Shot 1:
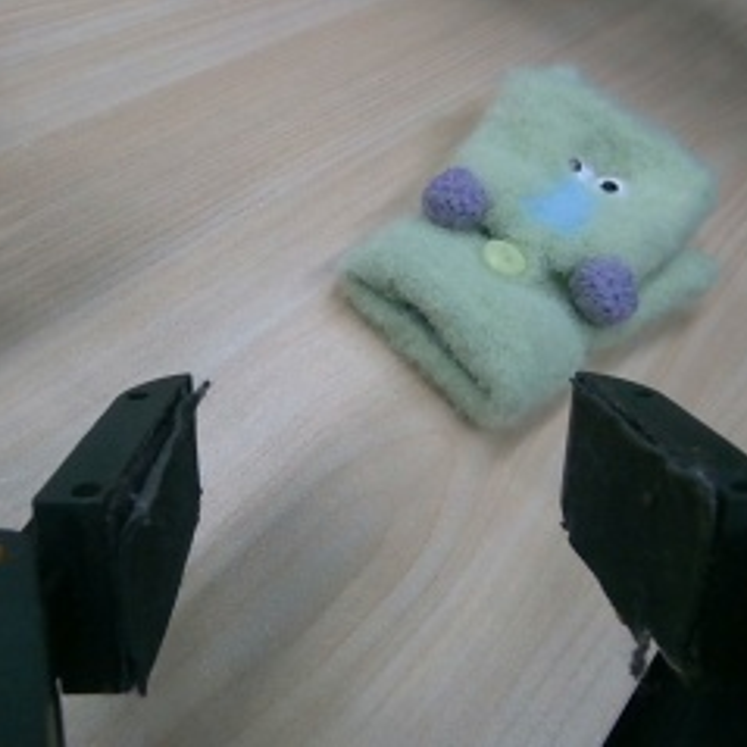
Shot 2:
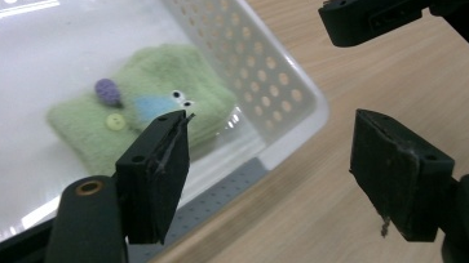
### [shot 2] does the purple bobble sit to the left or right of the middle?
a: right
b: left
b: left

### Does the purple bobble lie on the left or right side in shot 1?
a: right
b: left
a: right

